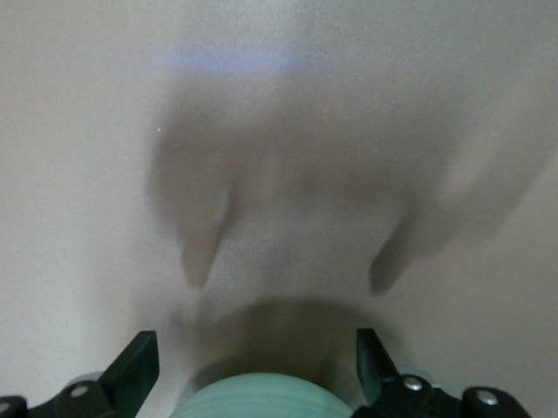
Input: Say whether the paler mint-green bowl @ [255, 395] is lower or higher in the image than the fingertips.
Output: lower
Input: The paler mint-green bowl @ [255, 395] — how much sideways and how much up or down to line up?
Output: left: 0.2 cm, then down: 2.6 cm
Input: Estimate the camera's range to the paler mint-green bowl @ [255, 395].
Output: about 15.7 cm
